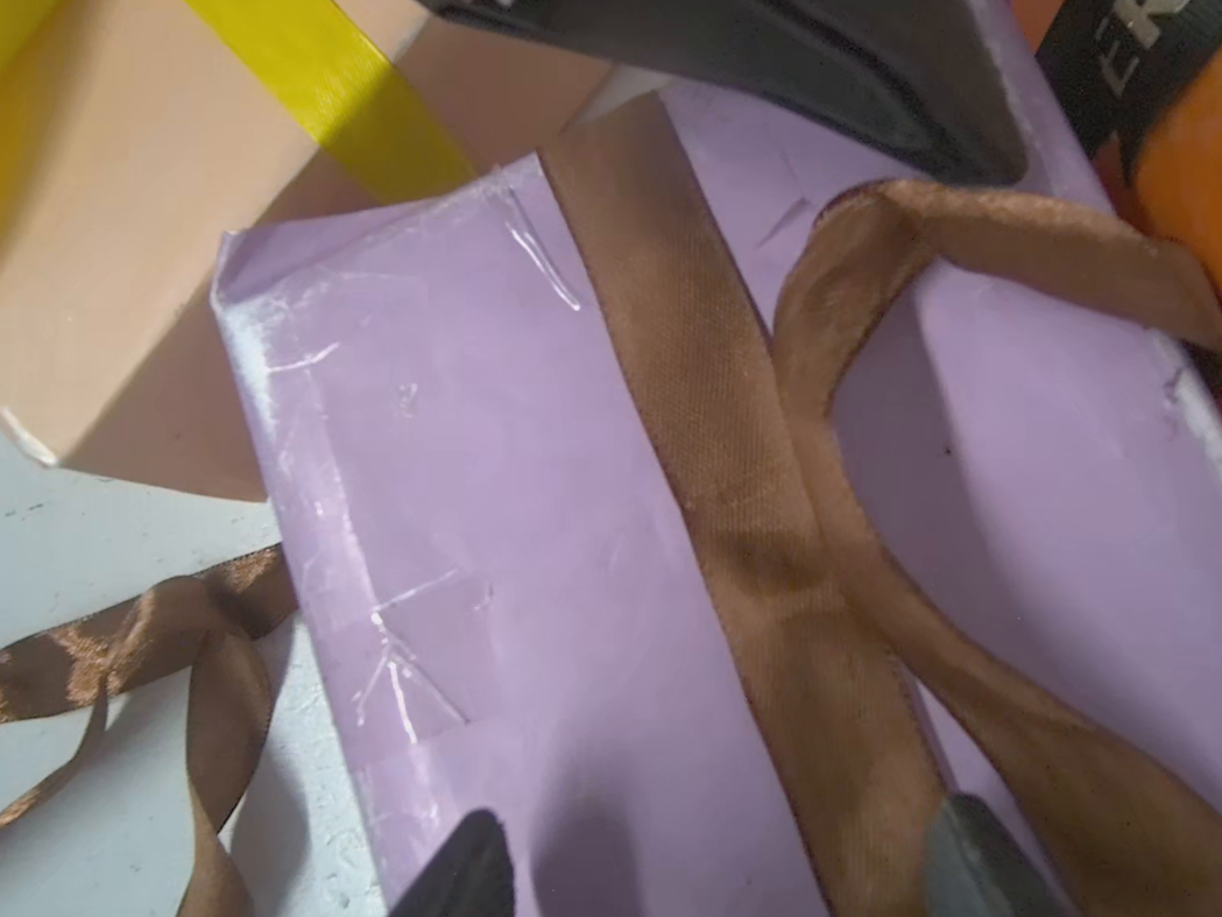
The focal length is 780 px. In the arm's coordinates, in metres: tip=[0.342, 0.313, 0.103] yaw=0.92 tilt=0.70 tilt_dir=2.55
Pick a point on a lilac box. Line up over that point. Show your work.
Lilac box: at (532, 682)
Spot straight below the gripper: (657, 834)
Gap right in the image ≈ -0.016 m
Gap up in the image ≈ 0.016 m
Image right, in the arm's axes = (cos(yaw), sin(yaw)) = (cos(0.92), sin(0.92)) = (0.606, 0.796)
Image up, in the arm's axes = (-sin(yaw), cos(yaw)) = (-0.796, 0.606)
Move = gap right × image right + gap up × image up = -0.016 × (0.606, 0.796) + 0.016 × (-0.796, 0.606) = (-0.022, -0.003) m
New position = tip + move = (0.342, 0.313) + (-0.022, -0.003) = (0.320, 0.310) m
Length of the move = √((-0.022)² + (-0.003)²) = 0.022 m
Already lined up (within 0.02 m)? 0.022 ≥ 0.02, so no
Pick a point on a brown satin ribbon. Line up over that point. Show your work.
Brown satin ribbon: at (198, 619)
Spot straight below the gripper: (657, 834)
Gap right in the image ≈ -0.114 m
Gap up in the image ≈ 0.021 m
Image right, in the arm's axes = (cos(yaw), sin(yaw)) = (cos(0.92), sin(0.92)) = (0.606, 0.796)
Image up, in the arm's axes = (-sin(yaw), cos(yaw)) = (-0.796, 0.606)
Move = gap right × image right + gap up × image up = -0.114 × (0.606, 0.796) + 0.021 × (-0.796, 0.606) = (-0.086, -0.078) m
New position = tip + move = (0.342, 0.313) + (-0.086, -0.078) = (0.256, 0.235) m
Length of the move = √((-0.086)² + (-0.078)²) = 0.116 m
Already lined up (within 0.02 m)? 0.116 ≥ 0.02, so no
